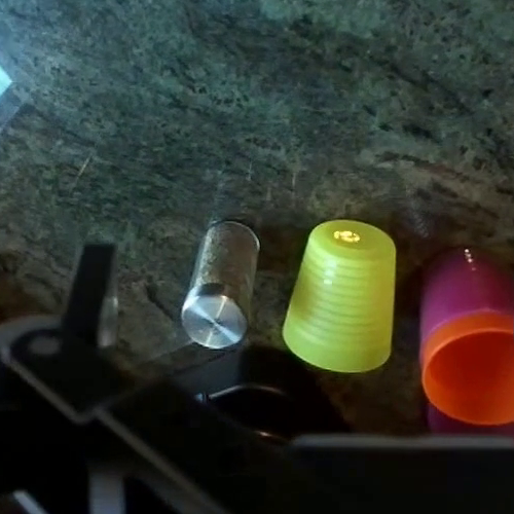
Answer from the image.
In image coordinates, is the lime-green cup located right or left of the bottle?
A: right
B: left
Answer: A
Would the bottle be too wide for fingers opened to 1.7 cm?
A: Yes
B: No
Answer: A
